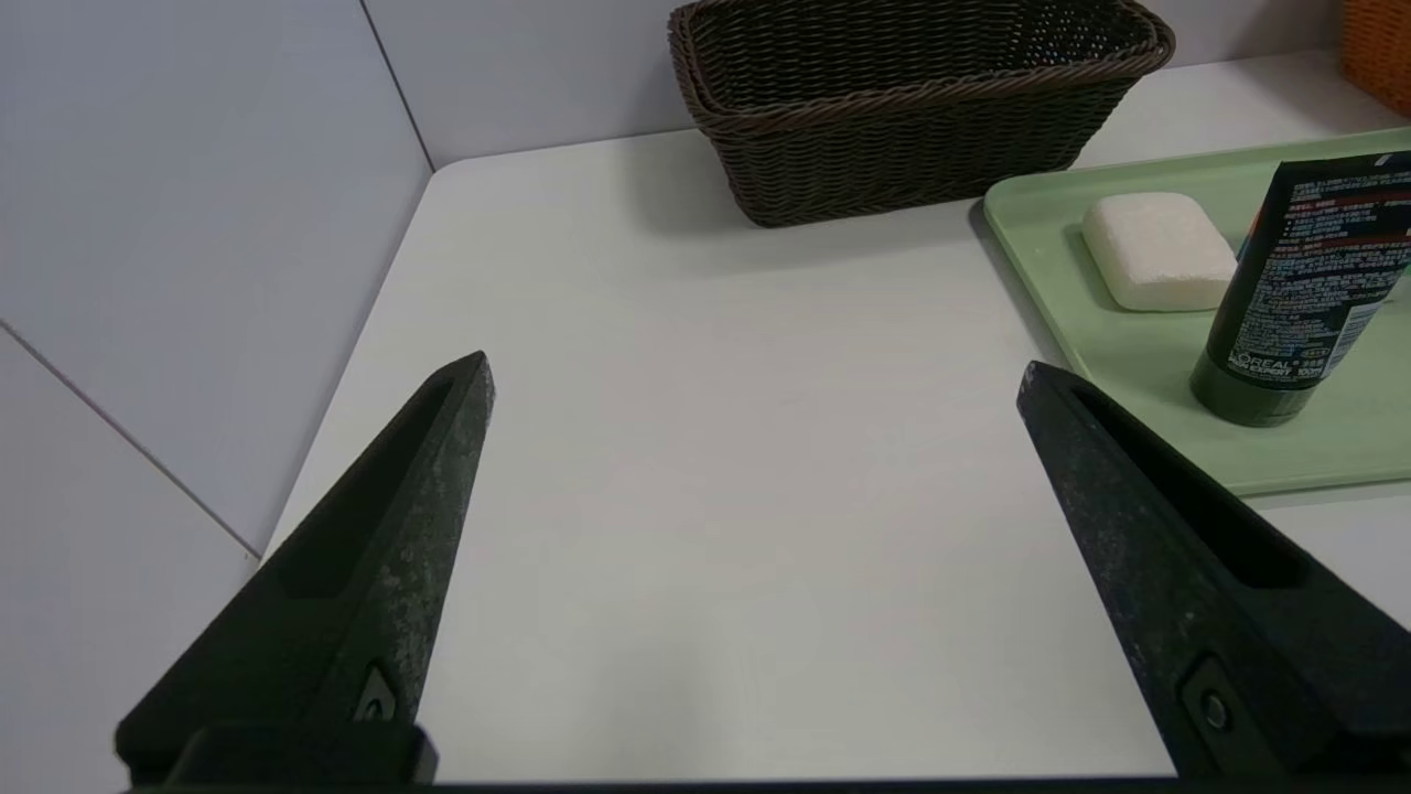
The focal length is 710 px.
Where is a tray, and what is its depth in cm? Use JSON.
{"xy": [1129, 349], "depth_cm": 37.9}
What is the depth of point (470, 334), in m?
0.463
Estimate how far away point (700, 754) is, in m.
0.267
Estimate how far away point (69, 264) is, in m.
0.273
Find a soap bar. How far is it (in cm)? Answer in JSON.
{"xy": [1163, 257], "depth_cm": 38.7}
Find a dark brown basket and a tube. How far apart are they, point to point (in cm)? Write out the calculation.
Dark brown basket: at (874, 106), depth ≈ 40.6 cm
Tube: at (1325, 255), depth ≈ 28.2 cm
Difference in the image plane ≈ 18.8 cm
Depth difference = 40.6 - 28.2 = 12.4 cm
Straight-line distance = √(difference in the image plane² + depth difference²) = √(18.8² + 12.4²) = 22.5 cm
